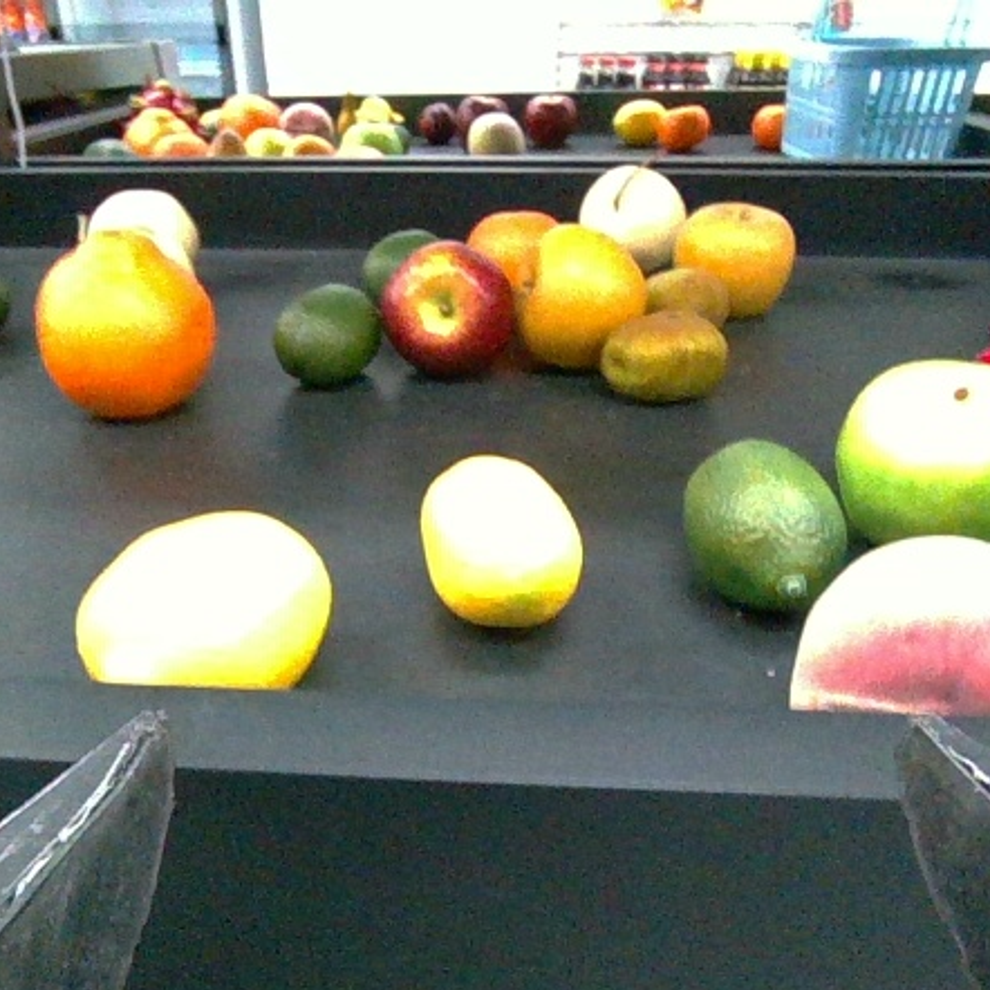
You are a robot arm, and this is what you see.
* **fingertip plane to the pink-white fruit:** 4.3in
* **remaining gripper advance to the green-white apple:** 9.4in
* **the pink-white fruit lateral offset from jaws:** Right by 4.6in
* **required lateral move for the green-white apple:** Right
